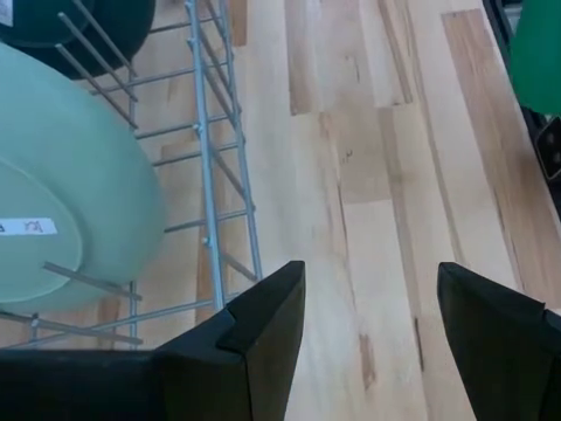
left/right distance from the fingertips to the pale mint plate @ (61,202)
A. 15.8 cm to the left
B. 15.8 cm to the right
A.
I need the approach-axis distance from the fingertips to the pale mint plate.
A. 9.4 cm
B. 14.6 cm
A.
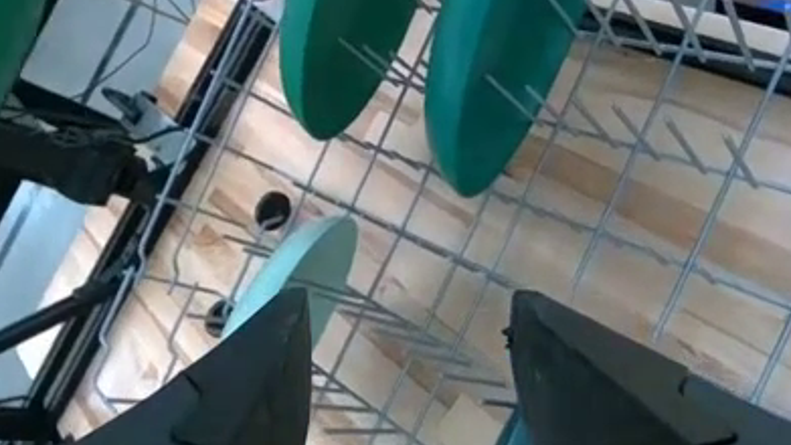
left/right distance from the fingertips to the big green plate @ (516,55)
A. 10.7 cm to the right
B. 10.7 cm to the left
A.
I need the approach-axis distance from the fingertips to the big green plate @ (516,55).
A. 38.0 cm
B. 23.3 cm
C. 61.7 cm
A.
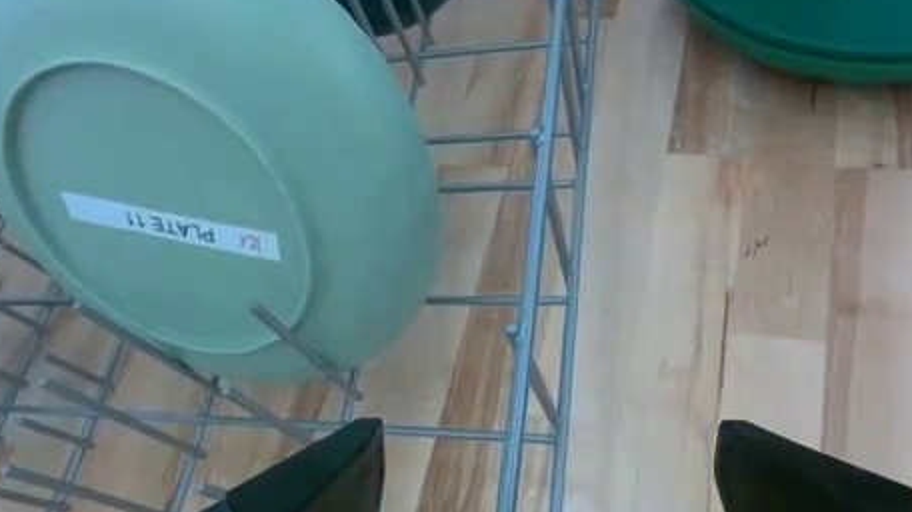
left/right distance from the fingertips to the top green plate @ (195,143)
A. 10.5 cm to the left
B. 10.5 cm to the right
A.
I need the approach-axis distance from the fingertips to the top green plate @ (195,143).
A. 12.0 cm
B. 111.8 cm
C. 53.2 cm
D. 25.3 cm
A.
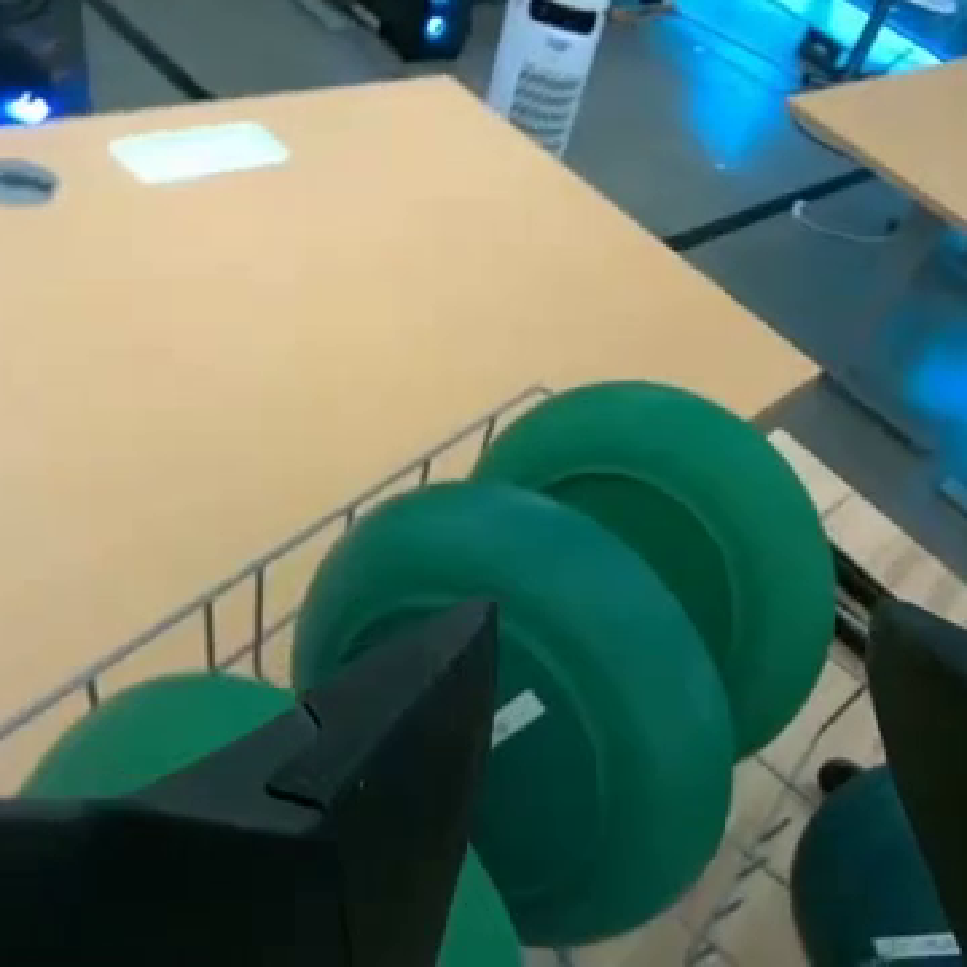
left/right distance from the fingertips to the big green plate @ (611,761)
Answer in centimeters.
0.8 cm to the left
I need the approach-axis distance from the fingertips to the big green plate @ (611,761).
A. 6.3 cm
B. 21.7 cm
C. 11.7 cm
B.
